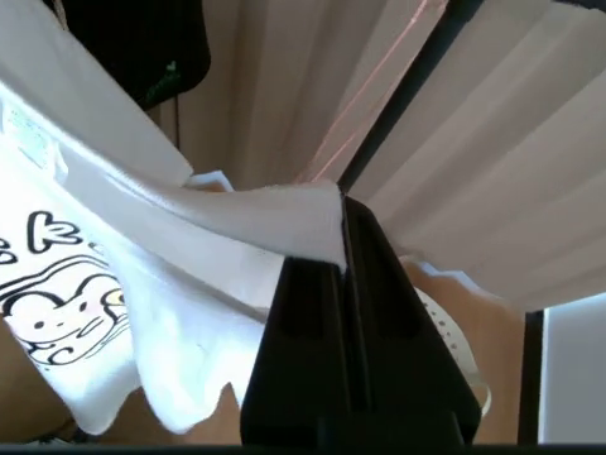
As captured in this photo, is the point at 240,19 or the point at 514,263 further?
the point at 514,263

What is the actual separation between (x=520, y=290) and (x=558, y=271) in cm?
20.1

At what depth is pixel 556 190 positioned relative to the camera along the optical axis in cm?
97.9

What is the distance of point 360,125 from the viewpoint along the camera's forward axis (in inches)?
39.56

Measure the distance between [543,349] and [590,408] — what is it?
0.27m

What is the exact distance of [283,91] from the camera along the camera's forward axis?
1.01 meters

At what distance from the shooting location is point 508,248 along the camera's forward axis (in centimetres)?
126.0

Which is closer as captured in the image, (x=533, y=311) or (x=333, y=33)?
(x=333, y=33)

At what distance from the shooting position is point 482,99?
0.84 meters

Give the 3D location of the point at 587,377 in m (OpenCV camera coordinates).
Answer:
(0.851, 0.447, 1.218)

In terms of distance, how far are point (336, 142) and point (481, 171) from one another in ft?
1.21

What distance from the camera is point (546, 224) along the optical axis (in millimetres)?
1103

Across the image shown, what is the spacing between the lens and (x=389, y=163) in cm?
110.8

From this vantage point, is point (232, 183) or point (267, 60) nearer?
point (267, 60)

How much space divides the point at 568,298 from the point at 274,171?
3.535 feet

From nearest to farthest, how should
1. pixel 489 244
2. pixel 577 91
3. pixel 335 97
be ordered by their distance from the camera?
pixel 577 91, pixel 335 97, pixel 489 244

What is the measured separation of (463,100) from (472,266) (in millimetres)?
743

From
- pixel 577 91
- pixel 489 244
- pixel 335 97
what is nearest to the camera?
pixel 577 91

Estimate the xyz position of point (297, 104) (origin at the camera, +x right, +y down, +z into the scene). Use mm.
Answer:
(-14, -310, 1034)

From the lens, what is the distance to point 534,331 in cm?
150.3

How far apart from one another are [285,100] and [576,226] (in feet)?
2.70

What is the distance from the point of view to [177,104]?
1.13 meters

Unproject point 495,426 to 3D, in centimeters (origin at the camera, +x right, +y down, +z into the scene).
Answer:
(65.0, 67.2, 137.9)
